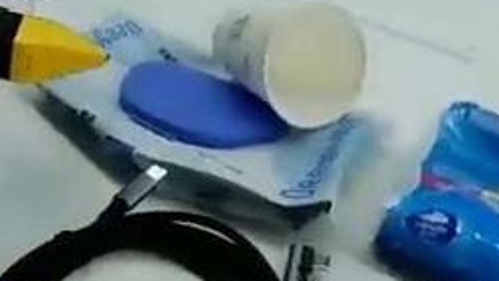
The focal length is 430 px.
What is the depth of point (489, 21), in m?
0.505
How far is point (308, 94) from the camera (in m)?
0.231
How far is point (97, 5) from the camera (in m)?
0.436
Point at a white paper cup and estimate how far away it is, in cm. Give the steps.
Pixel: (295, 55)
Opposite edges: (259, 96), (332, 7)
Apparent span = √((332 − 259)² + (96 − 7)²) = 115 px
Physical span ≈ 6.2 cm
Distance = focal length × physical span ÷ apparent span = 430 × 6.2 ÷ 115 = 23.2 cm
